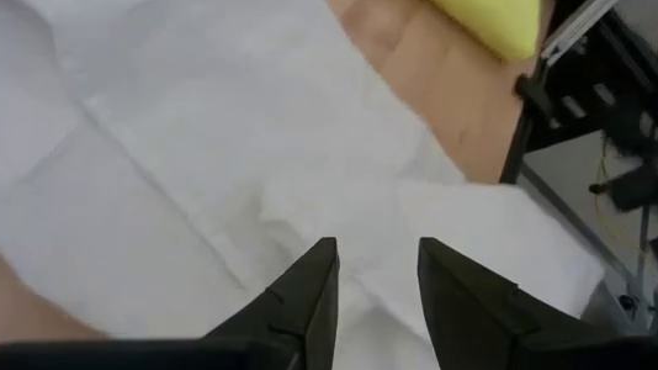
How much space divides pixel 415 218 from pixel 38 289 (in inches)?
8.90

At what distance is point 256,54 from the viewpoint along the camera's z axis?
0.883 feet

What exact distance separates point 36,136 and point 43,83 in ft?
0.093

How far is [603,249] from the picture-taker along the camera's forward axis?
188.4 centimetres

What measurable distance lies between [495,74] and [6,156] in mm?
391

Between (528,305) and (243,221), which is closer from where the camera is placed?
(528,305)

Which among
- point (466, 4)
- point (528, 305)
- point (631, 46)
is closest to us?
point (528, 305)

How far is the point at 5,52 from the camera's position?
7.94 inches

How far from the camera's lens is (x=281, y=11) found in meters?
0.287

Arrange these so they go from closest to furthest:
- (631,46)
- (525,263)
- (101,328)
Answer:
(101,328) → (525,263) → (631,46)

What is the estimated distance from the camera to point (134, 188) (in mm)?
215

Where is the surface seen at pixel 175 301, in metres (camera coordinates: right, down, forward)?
(-0.080, 0.061, 0.211)

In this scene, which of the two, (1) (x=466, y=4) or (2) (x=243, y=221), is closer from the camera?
(2) (x=243, y=221)

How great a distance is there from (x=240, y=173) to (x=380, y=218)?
10.3 centimetres

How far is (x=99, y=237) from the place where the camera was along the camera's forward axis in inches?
7.94

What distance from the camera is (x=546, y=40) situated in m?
0.455

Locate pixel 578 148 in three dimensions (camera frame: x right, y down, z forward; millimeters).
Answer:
(1285, -187, 1987)

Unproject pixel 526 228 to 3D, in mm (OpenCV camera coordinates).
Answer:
(141, 31, 277)

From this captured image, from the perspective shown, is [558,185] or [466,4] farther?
[558,185]

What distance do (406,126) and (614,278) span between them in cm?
210.9

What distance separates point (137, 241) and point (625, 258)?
241.1cm

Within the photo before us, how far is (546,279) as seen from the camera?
26.1cm

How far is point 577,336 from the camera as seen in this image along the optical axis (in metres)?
0.055
